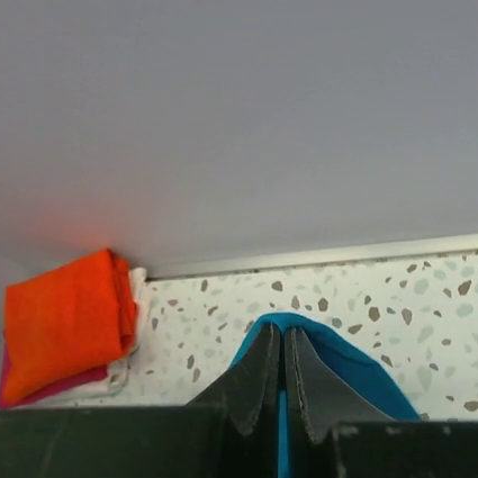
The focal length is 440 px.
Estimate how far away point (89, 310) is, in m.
0.676
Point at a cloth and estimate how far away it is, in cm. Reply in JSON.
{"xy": [71, 315], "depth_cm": 67.5}
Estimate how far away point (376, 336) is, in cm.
54.3
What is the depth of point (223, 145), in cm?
45.3
